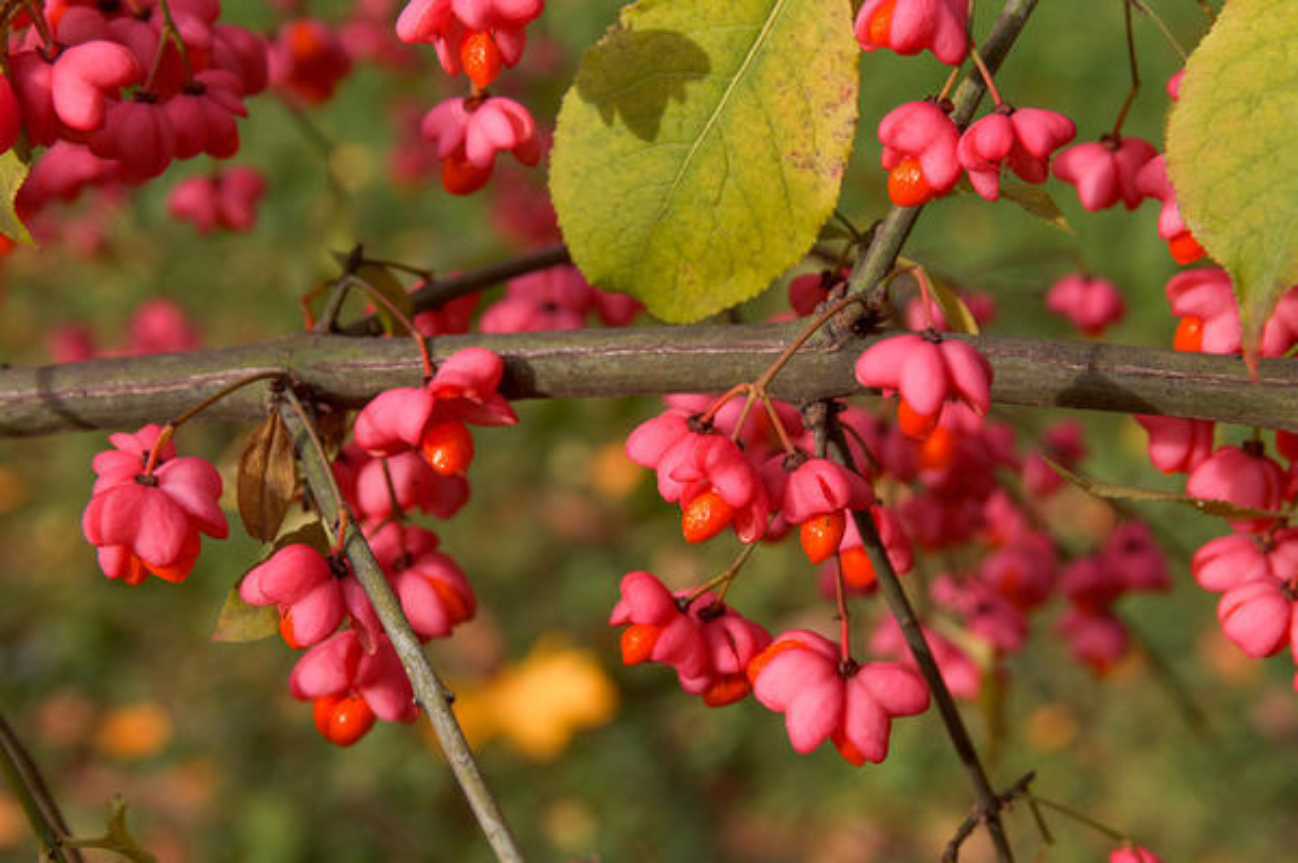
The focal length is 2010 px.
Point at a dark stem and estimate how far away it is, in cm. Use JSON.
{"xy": [472, 284], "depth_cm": 23.0}
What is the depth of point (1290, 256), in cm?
16.5
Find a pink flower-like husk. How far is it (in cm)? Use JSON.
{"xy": [407, 487], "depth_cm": 21.5}
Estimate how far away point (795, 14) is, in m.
0.183
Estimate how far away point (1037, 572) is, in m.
0.293
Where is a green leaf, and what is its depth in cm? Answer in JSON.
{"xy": [1162, 496], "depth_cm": 17.6}
